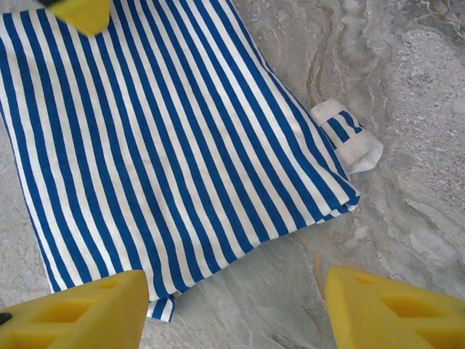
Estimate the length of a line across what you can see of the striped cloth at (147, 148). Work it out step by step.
Actual size: about 17.3 cm
Opposite edges: (22, 186), (299, 104)
Size in the image = sqrt((299 - 22)^2 + (186 - 104)^2) = 289 px
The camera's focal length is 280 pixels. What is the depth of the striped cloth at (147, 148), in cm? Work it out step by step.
Depth = focal length * actual size / size in the image = 280 * 17.3 / 289 = 16.8 cm
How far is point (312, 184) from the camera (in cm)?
15.6
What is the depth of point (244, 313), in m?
0.154
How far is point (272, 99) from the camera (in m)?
0.171
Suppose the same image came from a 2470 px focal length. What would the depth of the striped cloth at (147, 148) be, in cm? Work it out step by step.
Depth = focal length * actual size / size in the image = 2470 * 17.3 / 289 = 147.9 cm
